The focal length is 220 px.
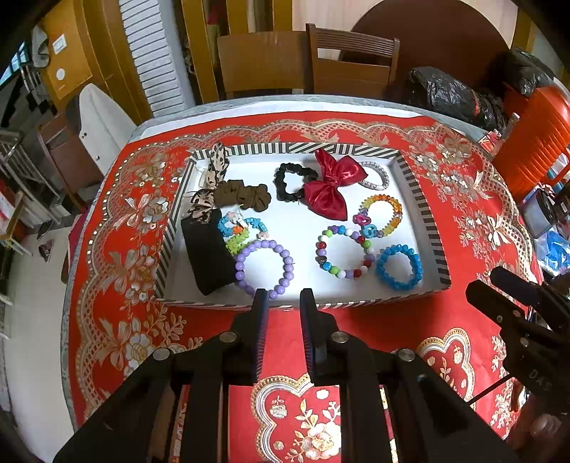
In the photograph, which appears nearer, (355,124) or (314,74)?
(355,124)

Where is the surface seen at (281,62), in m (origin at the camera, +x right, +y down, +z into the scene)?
(-0.015, -0.705, 0.663)

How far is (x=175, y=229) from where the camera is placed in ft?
0.819

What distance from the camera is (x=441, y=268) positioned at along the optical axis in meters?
0.212

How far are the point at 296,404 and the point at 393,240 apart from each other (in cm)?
22.7

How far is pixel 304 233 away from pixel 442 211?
239 millimetres

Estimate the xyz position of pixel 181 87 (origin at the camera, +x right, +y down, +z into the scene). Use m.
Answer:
(-0.492, -0.717, 0.762)

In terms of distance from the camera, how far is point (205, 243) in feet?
0.760

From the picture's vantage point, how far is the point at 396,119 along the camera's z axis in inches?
16.58

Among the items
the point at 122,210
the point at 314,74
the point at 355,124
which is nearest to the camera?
the point at 122,210

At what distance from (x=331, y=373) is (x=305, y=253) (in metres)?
0.190

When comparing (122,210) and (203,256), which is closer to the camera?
(203,256)

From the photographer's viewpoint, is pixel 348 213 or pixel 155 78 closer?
pixel 348 213

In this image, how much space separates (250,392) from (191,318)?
0.104 meters

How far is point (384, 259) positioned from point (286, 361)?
0.530 feet

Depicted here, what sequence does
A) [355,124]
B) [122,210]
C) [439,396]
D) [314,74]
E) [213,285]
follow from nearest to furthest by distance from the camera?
1. [439,396]
2. [213,285]
3. [122,210]
4. [355,124]
5. [314,74]

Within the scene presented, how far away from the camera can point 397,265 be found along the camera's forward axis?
244 millimetres

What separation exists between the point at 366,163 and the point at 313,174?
0.097 metres

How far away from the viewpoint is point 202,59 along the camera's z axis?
25.47 inches

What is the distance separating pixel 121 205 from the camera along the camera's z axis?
30.0 centimetres

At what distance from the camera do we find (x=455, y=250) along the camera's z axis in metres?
0.255

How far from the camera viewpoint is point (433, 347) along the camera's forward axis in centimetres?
19.5

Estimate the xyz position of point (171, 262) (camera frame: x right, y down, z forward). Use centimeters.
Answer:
(-13.5, 2.8, 23.3)
